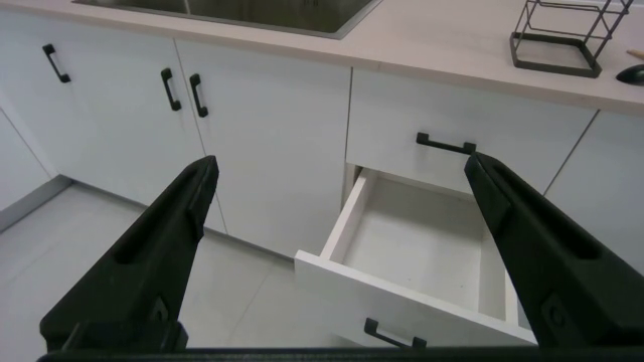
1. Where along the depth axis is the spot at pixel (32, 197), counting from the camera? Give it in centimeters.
That's 123.1 centimeters.
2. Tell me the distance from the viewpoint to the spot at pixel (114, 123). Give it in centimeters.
93.4 centimeters, roughly.
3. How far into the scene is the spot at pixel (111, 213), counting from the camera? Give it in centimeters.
Around 125.1 centimeters.
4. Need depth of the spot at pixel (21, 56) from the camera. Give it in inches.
About 35.5 inches.
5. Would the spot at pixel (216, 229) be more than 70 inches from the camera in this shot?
No.
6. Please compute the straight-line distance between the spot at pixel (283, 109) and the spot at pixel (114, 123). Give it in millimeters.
roughly 569 millimeters
